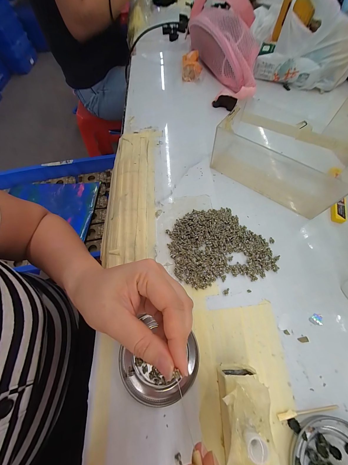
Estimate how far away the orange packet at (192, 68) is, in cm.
42.4
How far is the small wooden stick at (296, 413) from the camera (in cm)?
17.1
